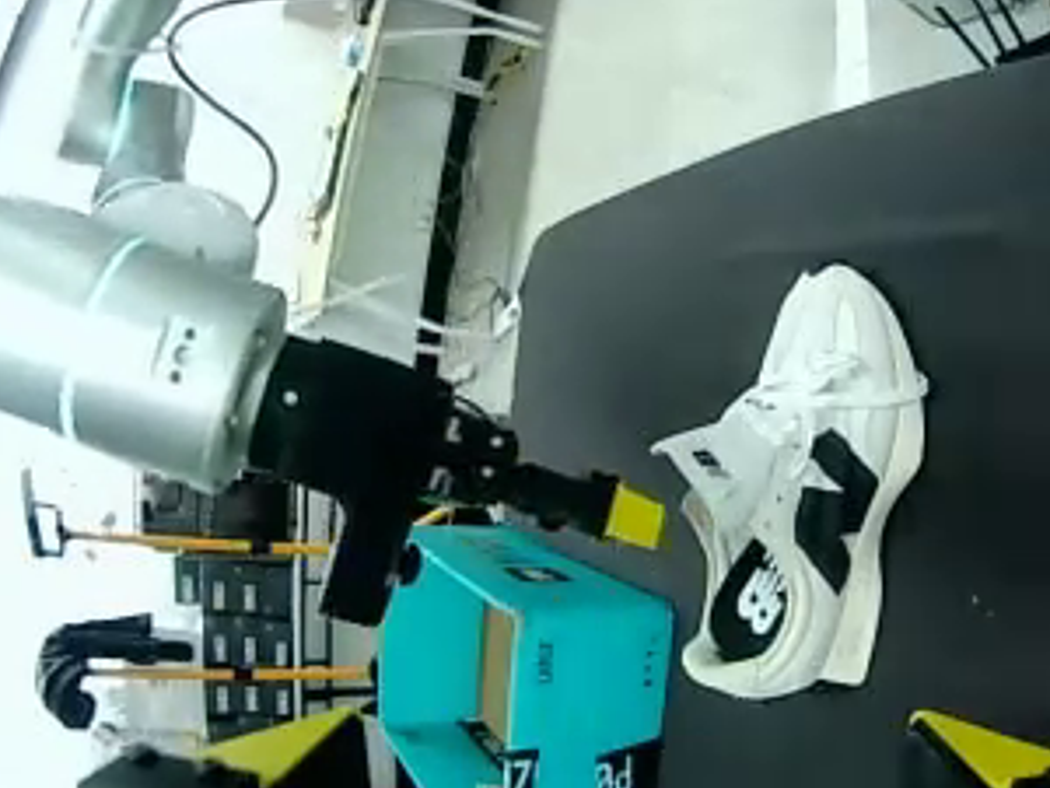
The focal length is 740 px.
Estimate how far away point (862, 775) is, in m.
0.465
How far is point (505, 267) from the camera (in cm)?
292.1
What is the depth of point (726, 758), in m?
0.584
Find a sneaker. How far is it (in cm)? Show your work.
Pixel: (806, 464)
Endpoints: (728, 691), (836, 266)
Size in pixels = sqrt((836 - 728)^2 + (691 - 266)^2) = 439 px
True size: about 28.2 cm
Depth = focal length * true size / size in pixels = 740 * 28.2 / 439 = 47.5 cm
